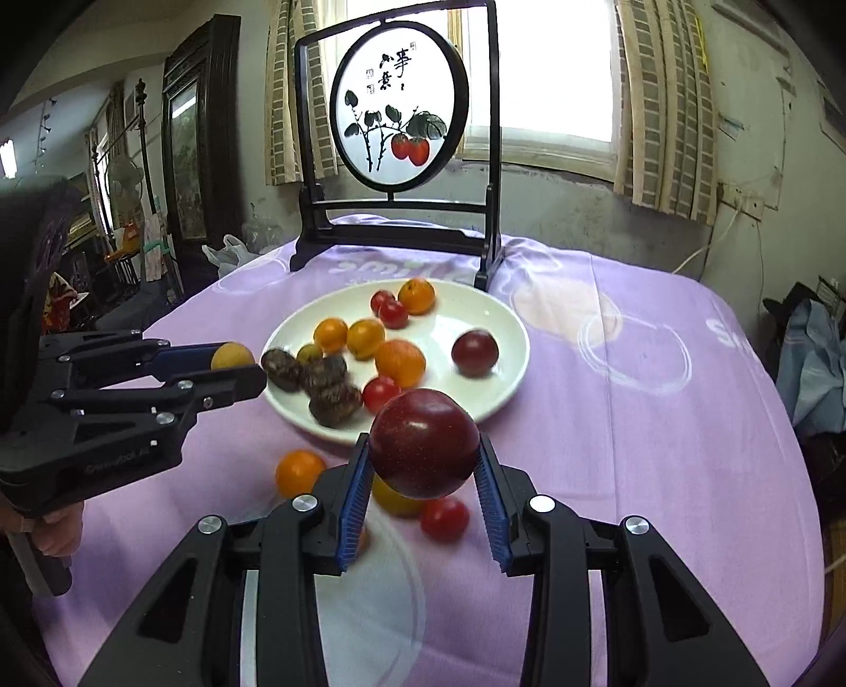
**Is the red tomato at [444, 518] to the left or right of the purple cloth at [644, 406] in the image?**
Left

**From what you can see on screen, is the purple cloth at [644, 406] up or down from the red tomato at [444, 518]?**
Up

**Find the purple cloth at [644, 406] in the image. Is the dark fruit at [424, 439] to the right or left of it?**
Left

